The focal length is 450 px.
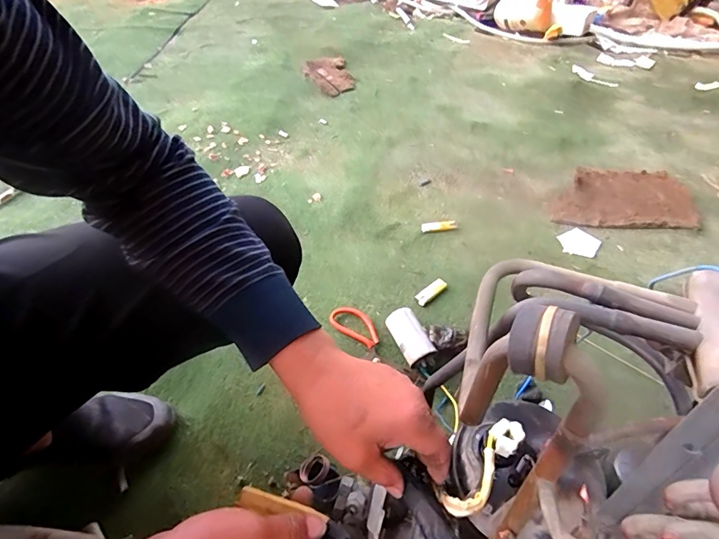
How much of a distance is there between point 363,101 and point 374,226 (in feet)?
2.049

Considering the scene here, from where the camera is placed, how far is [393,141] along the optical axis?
128.2cm

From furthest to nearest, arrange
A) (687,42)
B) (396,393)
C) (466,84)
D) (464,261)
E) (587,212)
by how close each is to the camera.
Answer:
(687,42) → (466,84) → (587,212) → (464,261) → (396,393)

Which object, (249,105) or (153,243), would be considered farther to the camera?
(249,105)

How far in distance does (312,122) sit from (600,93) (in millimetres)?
1036

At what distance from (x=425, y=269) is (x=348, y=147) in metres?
0.512

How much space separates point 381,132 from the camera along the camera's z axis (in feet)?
4.236

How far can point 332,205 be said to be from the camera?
1064 mm

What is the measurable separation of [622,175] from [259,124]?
1012 mm

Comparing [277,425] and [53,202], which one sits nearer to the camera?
[277,425]

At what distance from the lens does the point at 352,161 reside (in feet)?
3.950

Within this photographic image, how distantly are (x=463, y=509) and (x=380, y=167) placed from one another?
0.985 m

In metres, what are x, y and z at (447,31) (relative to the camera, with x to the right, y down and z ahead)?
(0.397, -1.073, 2.014)

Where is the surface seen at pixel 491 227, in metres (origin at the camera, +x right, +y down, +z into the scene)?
(0.303, -0.095, 1.022)

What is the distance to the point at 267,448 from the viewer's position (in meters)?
0.645

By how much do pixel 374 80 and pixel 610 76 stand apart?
0.904 meters

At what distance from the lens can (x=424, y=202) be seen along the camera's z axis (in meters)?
1.087

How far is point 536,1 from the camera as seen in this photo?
193.5cm

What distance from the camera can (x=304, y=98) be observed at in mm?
1470

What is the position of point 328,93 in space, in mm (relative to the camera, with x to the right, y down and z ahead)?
(-104, -589, 1495)

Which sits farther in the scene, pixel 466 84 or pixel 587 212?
pixel 466 84

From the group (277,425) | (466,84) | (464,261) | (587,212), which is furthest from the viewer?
(466,84)

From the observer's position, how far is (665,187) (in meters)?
1.144
